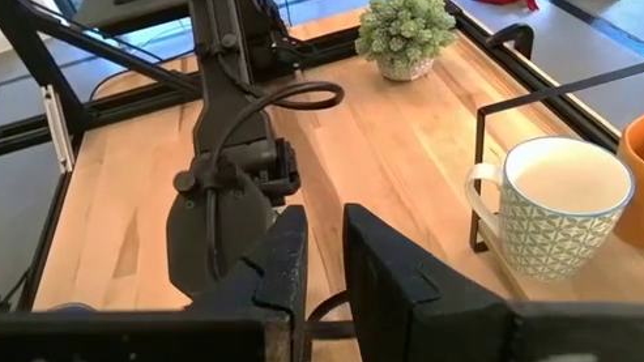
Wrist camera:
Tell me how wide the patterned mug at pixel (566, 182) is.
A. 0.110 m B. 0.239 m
A.
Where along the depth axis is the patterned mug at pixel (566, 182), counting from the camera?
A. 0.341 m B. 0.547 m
A.
